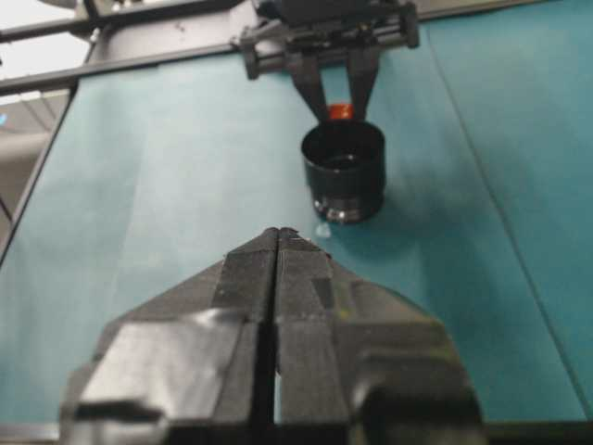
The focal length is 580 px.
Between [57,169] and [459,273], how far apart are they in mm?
443

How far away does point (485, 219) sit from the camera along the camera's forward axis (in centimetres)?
48.4

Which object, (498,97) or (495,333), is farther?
(498,97)

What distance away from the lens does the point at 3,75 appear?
2.692 ft

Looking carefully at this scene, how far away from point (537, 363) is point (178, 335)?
0.37 m

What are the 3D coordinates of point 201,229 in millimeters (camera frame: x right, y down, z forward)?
(-97, -18, 526)

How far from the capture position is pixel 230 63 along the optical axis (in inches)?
29.19

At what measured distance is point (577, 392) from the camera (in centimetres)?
36.7

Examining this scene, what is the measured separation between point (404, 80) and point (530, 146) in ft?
0.59

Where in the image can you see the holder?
[343, 171]

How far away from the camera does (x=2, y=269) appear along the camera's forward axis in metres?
0.53

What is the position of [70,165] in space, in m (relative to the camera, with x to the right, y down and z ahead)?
(-0.260, -0.092, 0.631)

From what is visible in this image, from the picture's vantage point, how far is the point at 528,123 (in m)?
0.57

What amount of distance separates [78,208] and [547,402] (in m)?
0.46

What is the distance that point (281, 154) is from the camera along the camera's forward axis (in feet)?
1.93

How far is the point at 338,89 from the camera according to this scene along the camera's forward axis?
66.2 cm

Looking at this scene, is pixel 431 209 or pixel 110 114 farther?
pixel 110 114

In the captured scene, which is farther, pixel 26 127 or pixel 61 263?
pixel 26 127
